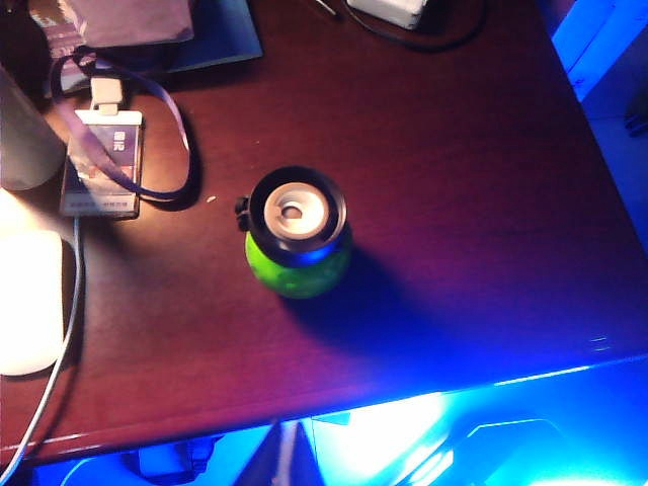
**Question:** is the point at 205,300 behind the point at 594,155 depth-wise
[A] No
[B] Yes
**Answer:** [A]

**Question:** Please tell me the depth of the point at 599,304 as seen from the camera.
[A] 15.7 inches
[B] 66.0 inches
[C] 32.2 inches
**Answer:** [A]

**Question:** What is the distance between the camera and the point at 122,41?
[A] 16.5 inches
[B] 5.6 inches
[C] 9.6 inches
**Answer:** [A]

**Question:** If I drew a straight line from the point at 154,446 to the point at 551,443, how long would it be?
[A] 70.3 inches
[B] 39.4 inches
[C] 22.1 inches
[D] 125.3 inches
**Answer:** [B]

**Question:** For the log: distance between the point at 594,155 and the point at 205,300?
[A] 15.5 inches
[B] 9.2 inches
**Answer:** [A]

